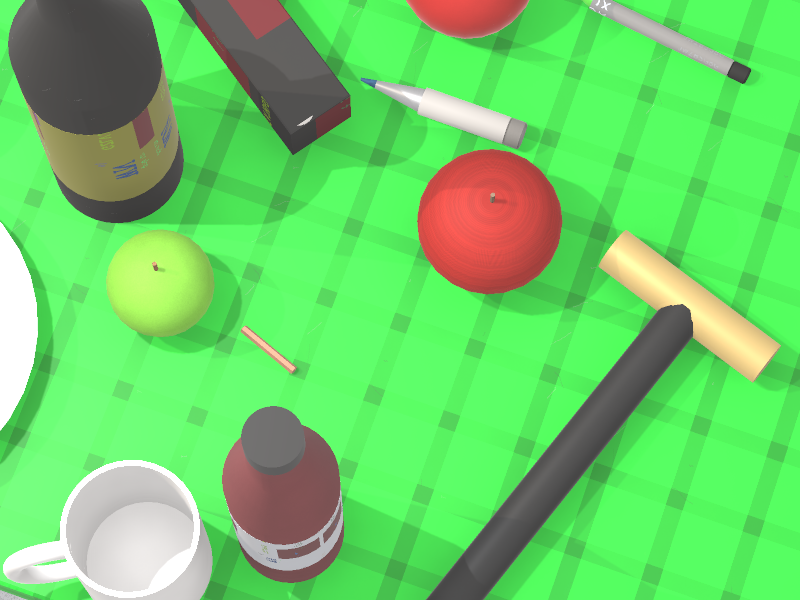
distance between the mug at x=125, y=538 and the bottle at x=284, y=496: 0.2 m
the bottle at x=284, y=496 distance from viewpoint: 1.2 m
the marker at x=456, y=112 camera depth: 1.5 m
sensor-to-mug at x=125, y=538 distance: 1.4 m
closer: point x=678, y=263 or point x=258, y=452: point x=258, y=452
